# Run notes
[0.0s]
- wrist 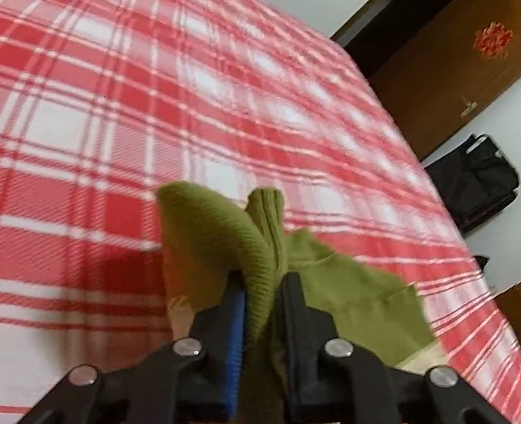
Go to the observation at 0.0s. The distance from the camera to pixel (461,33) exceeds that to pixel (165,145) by 184.3 centimeters.
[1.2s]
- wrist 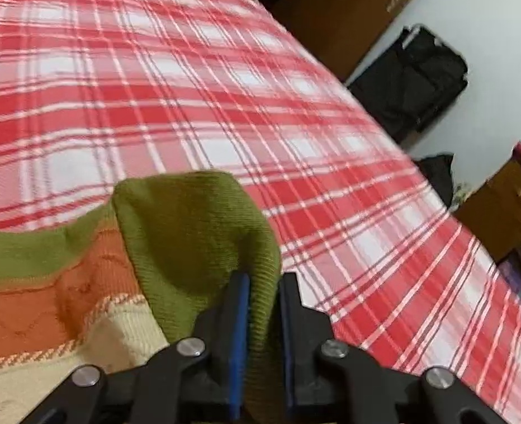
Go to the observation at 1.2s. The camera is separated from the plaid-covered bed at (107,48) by 38.0 centimeters.
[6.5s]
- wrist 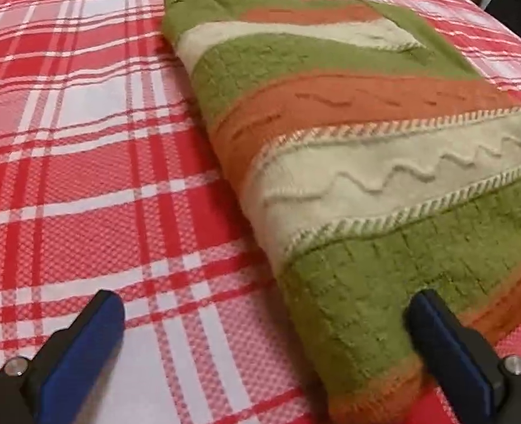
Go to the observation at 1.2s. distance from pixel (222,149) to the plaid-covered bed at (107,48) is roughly 21.6 centimeters
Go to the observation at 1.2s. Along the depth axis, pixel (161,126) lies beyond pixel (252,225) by 20.8 centimeters.
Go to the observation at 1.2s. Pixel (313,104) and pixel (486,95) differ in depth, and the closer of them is pixel (313,104).
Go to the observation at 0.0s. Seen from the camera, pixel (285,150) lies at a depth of 43.6 centimeters.
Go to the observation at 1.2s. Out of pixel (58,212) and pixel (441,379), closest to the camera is pixel (441,379).
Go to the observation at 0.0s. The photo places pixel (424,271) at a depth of 52.4 centimeters.
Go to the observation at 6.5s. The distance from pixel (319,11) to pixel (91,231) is 22.7 centimeters.
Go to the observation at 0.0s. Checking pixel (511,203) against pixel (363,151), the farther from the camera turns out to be pixel (511,203).
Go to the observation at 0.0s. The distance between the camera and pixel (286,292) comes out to 10.4 centimeters.
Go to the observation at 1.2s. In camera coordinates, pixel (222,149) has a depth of 36.8 centimeters.
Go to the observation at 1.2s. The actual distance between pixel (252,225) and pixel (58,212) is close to 17.5 centimeters.
